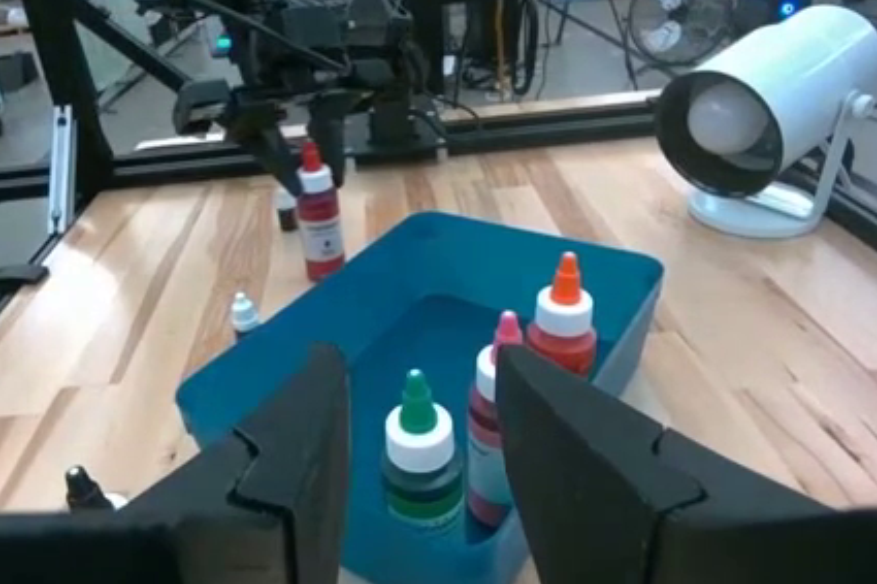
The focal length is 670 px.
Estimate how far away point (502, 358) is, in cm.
10.1
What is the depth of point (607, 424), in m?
0.075
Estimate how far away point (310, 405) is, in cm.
8.1
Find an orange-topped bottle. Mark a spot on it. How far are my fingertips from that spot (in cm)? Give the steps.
Where the fingertips would meet: at (424, 368), depth ~ 10.9 cm
Orange-topped bottle: at (560, 331), depth ~ 32.9 cm
Ahead = object depth - fingertip depth = 32.9 - 10.9 = 22.0 cm
Right of the fingertips ~ 8.8 cm
Down from the fingertips ~ 1.9 cm
Straight-line distance = sqrt(ahead**2 + right**2 + down**2) = sqrt(22.0**2 + 8.8**2 + 1.9**2) = 23.8 cm
